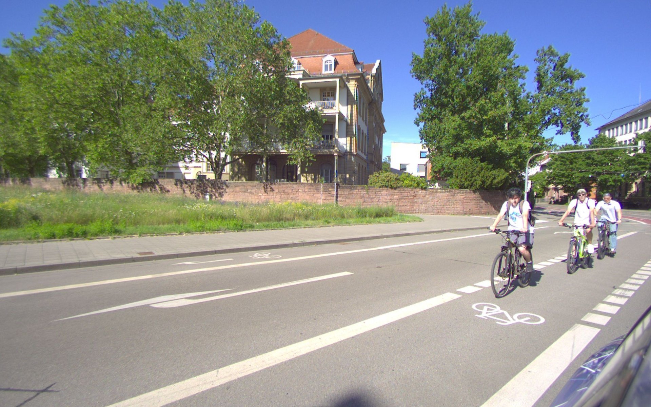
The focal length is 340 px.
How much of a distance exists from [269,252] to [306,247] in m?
1.50

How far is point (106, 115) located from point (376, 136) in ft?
129

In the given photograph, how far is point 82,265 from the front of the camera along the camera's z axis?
7.21 meters

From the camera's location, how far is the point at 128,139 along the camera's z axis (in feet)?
86.8

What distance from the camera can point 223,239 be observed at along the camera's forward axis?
35.0 feet

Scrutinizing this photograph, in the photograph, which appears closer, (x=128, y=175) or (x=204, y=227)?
(x=204, y=227)

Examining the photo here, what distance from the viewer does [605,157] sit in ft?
228

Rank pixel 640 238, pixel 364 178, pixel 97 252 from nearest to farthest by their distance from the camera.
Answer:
pixel 97 252, pixel 640 238, pixel 364 178

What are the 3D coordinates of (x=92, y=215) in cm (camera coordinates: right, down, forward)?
(-787, 53, 1159)

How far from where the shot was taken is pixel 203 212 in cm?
1372

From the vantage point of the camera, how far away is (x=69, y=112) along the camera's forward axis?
31300 millimetres

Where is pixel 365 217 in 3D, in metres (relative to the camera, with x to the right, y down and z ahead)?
(2.57, 0.98, 19.51)

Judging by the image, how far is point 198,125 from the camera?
31024 mm

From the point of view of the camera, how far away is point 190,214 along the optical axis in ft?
43.7

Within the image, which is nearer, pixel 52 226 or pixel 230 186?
pixel 52 226

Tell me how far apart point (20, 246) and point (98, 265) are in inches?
104

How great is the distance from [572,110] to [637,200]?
64.0 metres

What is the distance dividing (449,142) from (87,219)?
2976 cm

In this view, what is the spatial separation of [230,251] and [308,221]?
6.82 metres

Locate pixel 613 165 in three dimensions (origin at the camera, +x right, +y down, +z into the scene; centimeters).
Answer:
(5976, -678, 6891)

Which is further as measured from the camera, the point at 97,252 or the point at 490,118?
the point at 490,118

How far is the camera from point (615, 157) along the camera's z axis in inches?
2895

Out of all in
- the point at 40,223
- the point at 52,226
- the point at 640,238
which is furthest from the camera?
the point at 640,238
